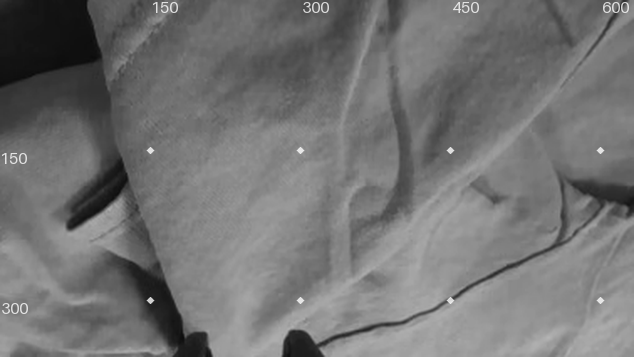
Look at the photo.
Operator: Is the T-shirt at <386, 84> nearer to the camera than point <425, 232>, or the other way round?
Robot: the T-shirt at <386, 84>
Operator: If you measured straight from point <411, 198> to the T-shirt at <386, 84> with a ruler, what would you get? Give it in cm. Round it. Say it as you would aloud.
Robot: four centimetres
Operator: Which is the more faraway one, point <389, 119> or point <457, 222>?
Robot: point <457, 222>
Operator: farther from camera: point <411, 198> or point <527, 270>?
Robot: point <527, 270>
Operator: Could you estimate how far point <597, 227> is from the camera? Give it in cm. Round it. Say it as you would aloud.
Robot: twenty-three centimetres
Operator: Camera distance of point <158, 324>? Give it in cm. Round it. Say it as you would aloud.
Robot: sixteen centimetres
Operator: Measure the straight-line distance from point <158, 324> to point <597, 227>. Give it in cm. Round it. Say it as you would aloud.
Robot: eighteen centimetres
